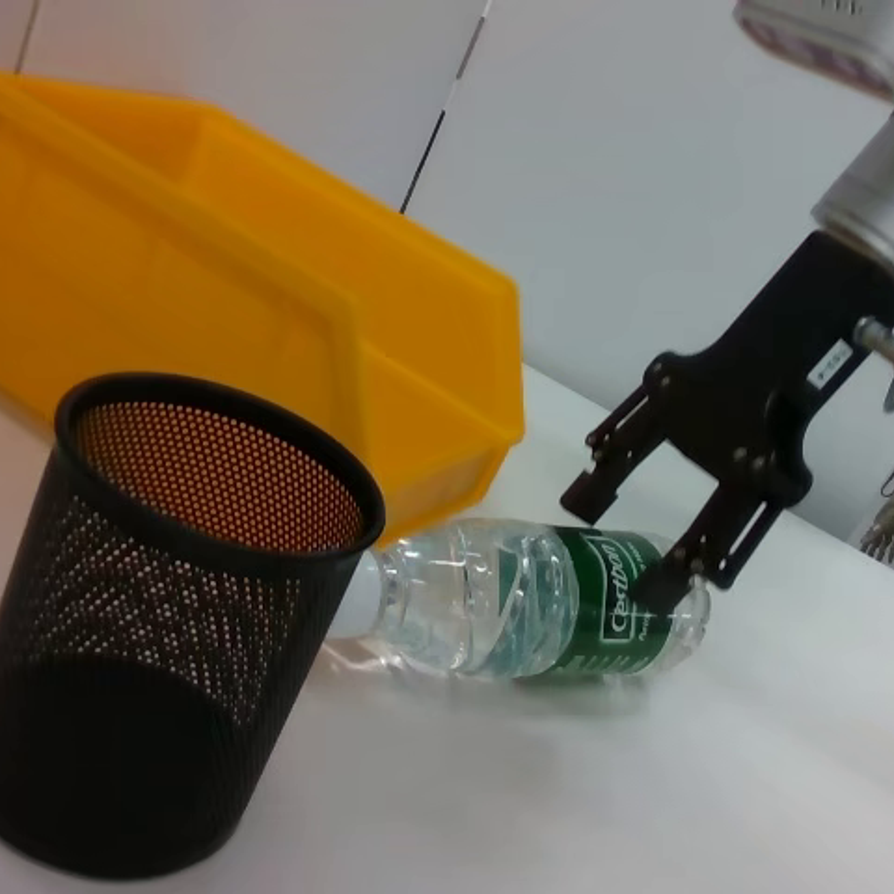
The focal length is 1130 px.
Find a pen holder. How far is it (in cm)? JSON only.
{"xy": [151, 654], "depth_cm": 26.8}
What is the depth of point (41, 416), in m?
0.470
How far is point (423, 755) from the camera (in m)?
0.385
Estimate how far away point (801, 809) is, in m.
0.459
